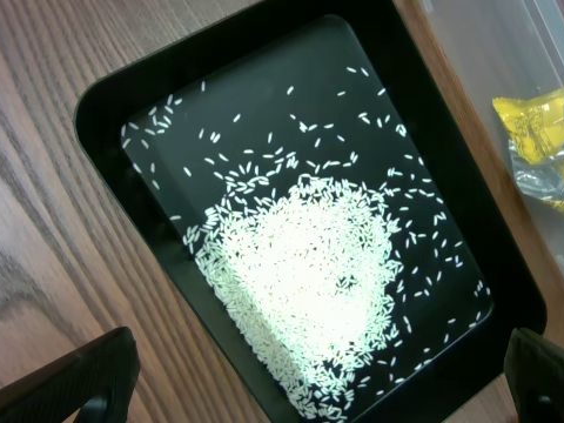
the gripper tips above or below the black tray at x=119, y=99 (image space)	below
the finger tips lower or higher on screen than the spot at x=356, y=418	higher
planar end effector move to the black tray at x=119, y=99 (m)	left: 0.109, up: 0.038
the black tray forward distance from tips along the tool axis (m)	0.137
